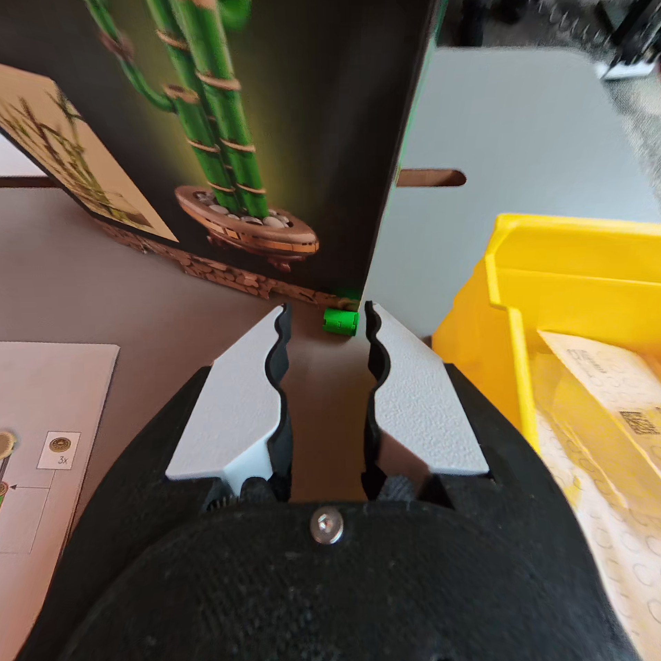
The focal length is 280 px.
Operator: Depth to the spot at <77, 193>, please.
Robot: Depth: 16.3 centimetres.
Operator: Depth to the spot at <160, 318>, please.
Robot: Depth: 19.3 centimetres.
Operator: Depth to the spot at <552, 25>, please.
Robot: Depth: 144.8 centimetres.
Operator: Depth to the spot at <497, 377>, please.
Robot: Depth: 9.2 centimetres.
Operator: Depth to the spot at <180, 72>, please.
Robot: Depth: 7.5 centimetres.
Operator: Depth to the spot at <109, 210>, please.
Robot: Depth: 16.6 centimetres.
